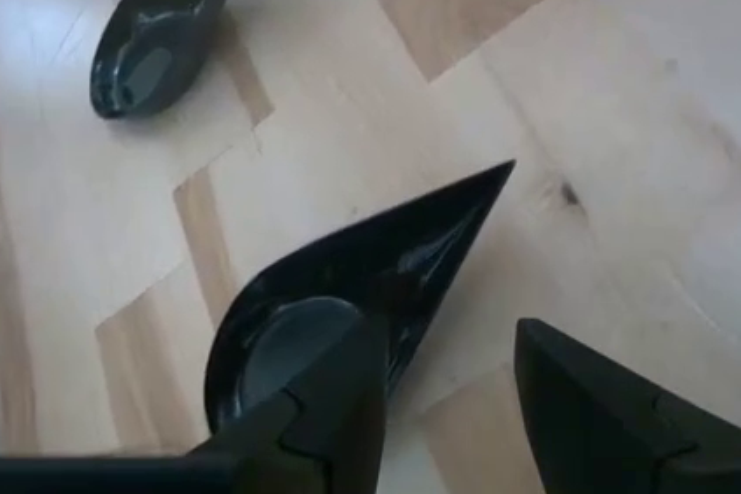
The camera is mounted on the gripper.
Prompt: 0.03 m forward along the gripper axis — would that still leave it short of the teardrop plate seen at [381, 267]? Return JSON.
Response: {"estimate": false}

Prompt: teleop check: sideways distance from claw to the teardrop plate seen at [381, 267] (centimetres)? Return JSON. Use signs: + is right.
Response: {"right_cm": -1.4}

